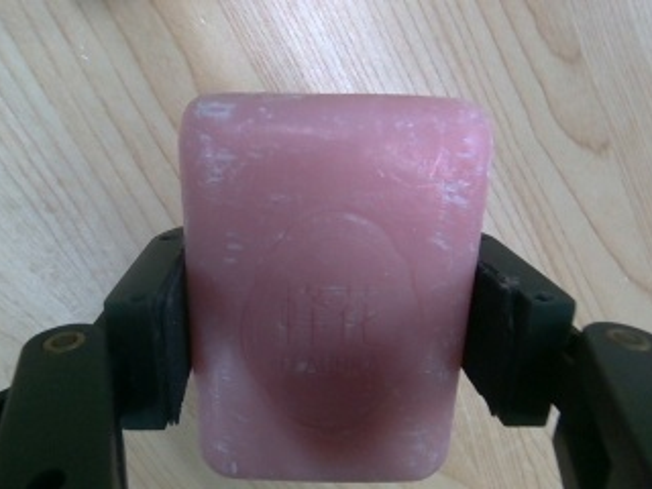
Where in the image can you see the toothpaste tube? I don't see the toothpaste tube anywhere in the frame.
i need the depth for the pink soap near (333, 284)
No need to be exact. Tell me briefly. Maybe 7 centimeters.
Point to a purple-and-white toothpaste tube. I can't answer that: there isn't a purple-and-white toothpaste tube in the photo.
